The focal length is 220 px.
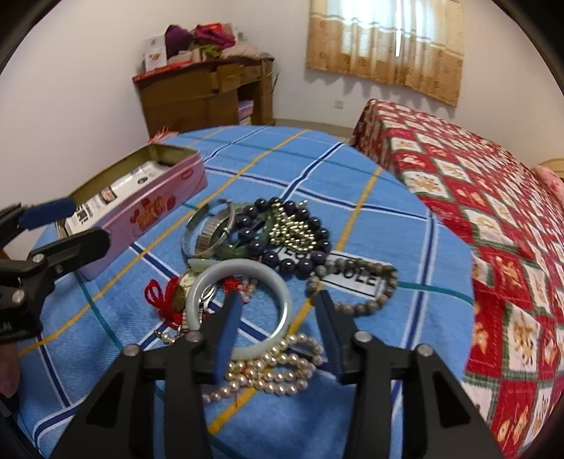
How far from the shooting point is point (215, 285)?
0.159m

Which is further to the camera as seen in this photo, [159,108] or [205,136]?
[159,108]

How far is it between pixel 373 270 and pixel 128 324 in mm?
201

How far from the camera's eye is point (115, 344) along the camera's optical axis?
11.7cm

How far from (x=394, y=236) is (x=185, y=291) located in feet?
0.592

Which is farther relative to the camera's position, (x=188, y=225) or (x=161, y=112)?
(x=161, y=112)

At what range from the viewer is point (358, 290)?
15.2 centimetres

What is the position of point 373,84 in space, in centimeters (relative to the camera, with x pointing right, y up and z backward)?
(92.5, 146.9, -148.2)

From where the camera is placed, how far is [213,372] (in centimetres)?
6.1

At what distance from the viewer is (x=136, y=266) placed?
0.577ft

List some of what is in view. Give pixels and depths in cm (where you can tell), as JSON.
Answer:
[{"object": "red patterned quilt", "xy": [493, 212]}, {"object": "open pink tin box", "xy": [158, 212], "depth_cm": 21.6}, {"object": "red knot", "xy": [158, 300], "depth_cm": 13.6}, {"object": "pearl necklace", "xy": [267, 371]}, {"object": "pale jade bangle", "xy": [243, 268]}, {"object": "metal watch band", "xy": [204, 236]}]

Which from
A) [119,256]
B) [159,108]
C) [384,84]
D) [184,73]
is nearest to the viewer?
[119,256]

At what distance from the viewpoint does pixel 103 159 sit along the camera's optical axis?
910 mm

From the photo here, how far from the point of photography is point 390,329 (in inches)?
4.72

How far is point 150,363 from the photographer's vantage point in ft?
0.199

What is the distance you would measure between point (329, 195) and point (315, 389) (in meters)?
0.190

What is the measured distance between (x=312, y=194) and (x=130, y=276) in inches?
8.15

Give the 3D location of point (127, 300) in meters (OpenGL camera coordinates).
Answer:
(-0.127, -0.052, -0.149)
